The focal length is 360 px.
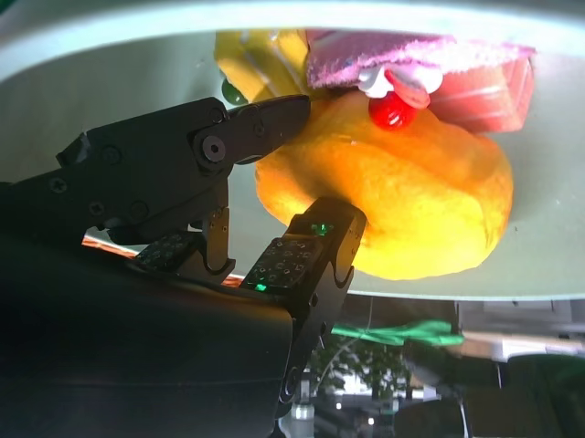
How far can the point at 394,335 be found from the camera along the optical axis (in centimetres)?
101.5

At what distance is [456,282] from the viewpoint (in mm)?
167

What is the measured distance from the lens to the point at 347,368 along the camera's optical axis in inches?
153.36

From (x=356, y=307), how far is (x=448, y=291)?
33.14 inches

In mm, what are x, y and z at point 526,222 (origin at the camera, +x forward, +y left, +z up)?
(143, -94, -2)

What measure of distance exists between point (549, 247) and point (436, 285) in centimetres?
5.2

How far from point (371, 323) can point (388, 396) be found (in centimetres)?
345.0

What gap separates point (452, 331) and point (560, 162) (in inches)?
42.90

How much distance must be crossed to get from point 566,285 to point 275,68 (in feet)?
0.447

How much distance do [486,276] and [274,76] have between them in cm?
12.5

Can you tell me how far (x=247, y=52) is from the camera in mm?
122

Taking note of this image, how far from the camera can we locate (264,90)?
130 millimetres

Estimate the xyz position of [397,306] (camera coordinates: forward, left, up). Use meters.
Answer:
(1.030, -0.292, -0.257)

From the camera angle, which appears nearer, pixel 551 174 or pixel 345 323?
pixel 551 174

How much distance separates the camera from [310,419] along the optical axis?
1.096 metres

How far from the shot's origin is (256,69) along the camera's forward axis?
12.6 cm

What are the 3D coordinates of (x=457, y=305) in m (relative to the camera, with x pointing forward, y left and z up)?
(1.098, -0.500, -0.272)

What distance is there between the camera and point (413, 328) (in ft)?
3.376

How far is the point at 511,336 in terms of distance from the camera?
1612mm
